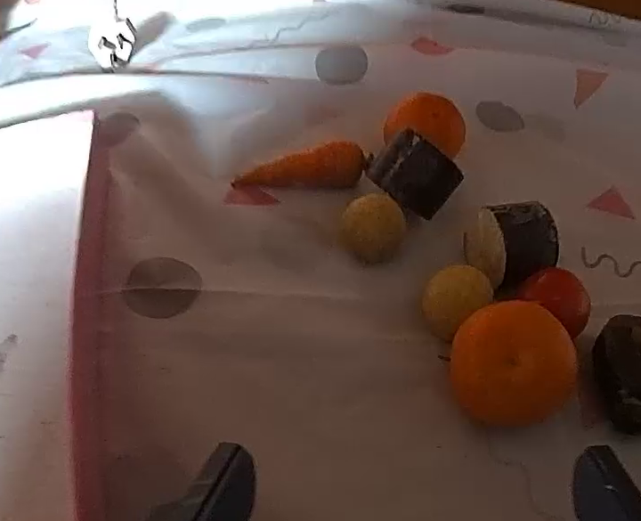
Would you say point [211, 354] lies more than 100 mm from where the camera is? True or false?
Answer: True
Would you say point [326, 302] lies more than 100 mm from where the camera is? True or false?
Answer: True
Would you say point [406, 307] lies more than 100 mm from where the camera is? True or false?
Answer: True
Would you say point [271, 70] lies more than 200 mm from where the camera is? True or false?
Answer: True
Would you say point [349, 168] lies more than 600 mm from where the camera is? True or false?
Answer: False
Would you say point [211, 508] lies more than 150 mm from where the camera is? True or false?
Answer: False
